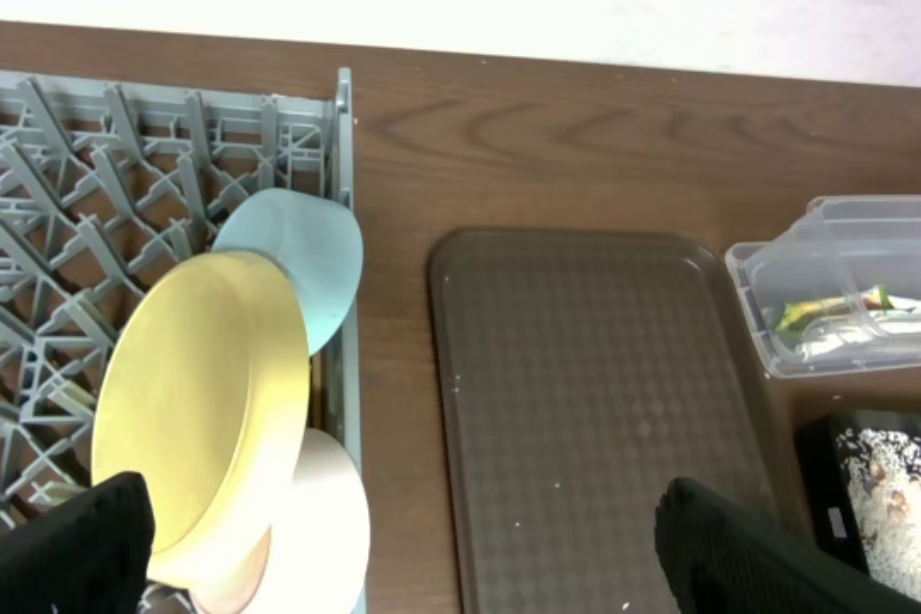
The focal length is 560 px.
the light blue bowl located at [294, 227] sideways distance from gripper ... left 0.067 m
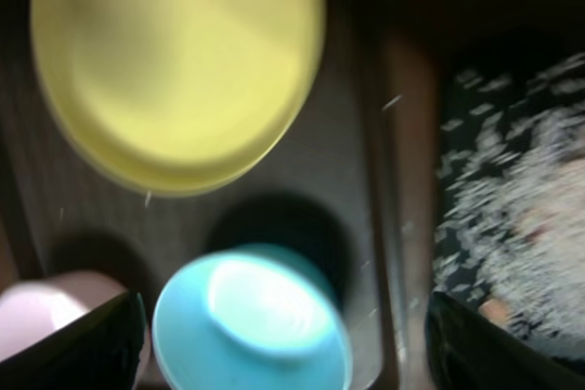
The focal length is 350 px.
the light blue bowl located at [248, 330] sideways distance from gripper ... left 0.023 m
